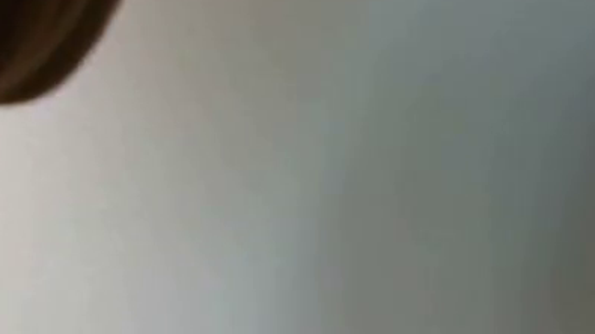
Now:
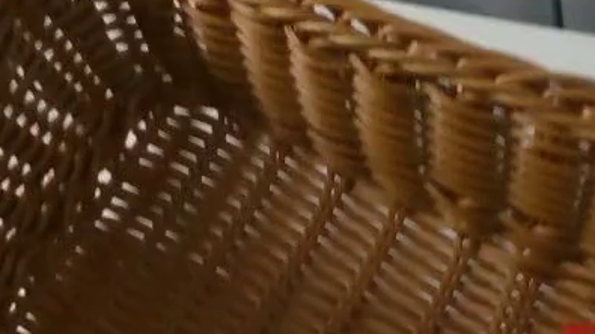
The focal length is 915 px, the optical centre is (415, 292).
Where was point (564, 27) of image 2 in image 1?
out of view
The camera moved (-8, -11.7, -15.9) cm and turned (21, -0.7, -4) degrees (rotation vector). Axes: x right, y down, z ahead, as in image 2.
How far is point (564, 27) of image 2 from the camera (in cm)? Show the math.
Same point in image 1: out of view, so can't triangulate
Estimated depth ~ 57.1 cm
